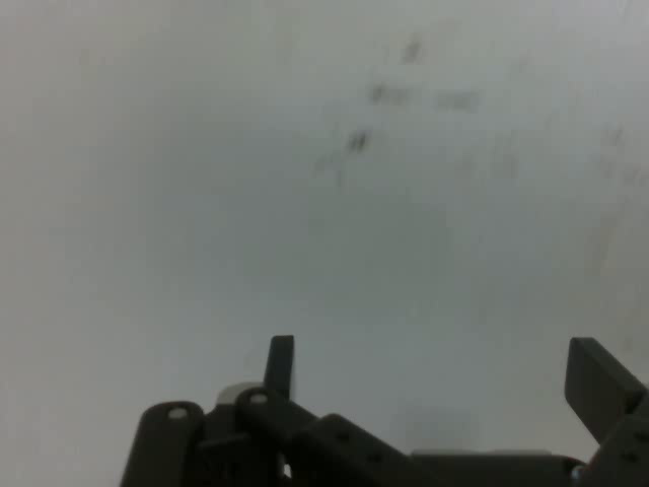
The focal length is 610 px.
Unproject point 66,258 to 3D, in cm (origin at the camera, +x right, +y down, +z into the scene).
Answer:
(-12.2, 0.7, 29.0)

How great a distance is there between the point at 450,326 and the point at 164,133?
15.6 centimetres

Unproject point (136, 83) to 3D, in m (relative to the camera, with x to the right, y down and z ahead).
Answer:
(-0.087, -0.074, 0.285)

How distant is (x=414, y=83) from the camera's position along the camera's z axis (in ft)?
0.879

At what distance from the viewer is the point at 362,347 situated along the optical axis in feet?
0.892

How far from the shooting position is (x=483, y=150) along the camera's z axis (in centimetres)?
26.4

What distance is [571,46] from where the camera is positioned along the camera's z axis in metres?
0.259

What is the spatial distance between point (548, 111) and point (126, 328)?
8.31 inches

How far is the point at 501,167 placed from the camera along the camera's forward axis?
10.36 inches

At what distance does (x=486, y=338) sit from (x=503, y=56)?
0.121 meters

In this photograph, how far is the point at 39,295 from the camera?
292 mm

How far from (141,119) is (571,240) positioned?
0.651 feet

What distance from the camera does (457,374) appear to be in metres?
0.266

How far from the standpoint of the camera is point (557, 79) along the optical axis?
0.260 m

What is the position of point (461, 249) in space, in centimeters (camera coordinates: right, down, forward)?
(5.9, 0.3, 26.6)

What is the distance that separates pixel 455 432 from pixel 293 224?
11.5 cm

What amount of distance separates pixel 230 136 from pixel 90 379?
13.1cm

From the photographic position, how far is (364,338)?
0.272m
